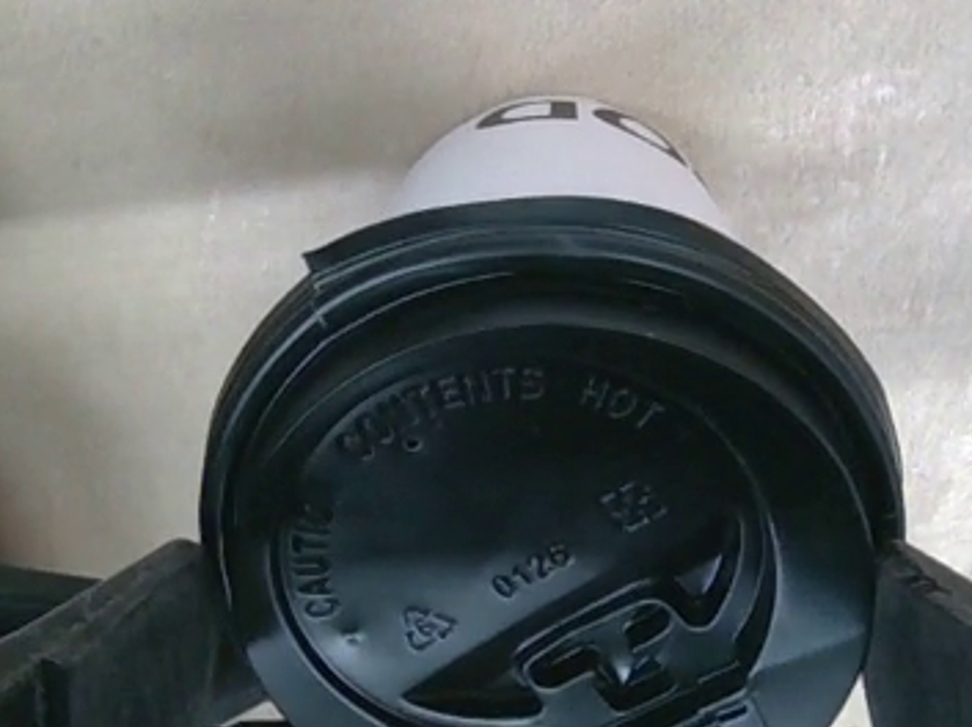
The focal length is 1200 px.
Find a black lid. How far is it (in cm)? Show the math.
Position in the image: (557, 486)
Opposite edges: (205, 524), (899, 524)
Size in pixels = 899 - 205 = 694 px
Physical size ≈ 8.3 cm
Distance from the camera = focal length · physical size / size in pixels = 1200 · 8.3 / 694 = 14.4 cm
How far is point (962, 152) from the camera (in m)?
0.231
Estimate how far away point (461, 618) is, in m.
0.144
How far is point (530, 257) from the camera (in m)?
0.127
